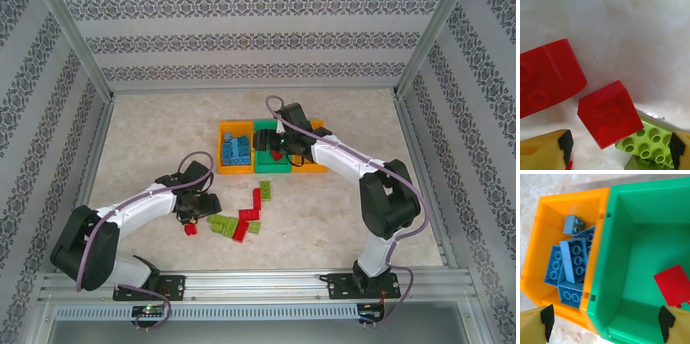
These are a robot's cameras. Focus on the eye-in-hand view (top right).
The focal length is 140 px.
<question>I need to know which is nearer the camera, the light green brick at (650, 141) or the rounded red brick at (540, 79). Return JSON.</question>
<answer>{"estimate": "rounded red brick"}</answer>
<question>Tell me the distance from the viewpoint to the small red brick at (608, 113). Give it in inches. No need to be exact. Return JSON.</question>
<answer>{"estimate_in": 3}</answer>
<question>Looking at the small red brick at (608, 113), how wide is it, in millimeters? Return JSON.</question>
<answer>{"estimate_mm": 32}</answer>
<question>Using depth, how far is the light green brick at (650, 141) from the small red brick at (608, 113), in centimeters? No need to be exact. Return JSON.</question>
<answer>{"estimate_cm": 5}</answer>
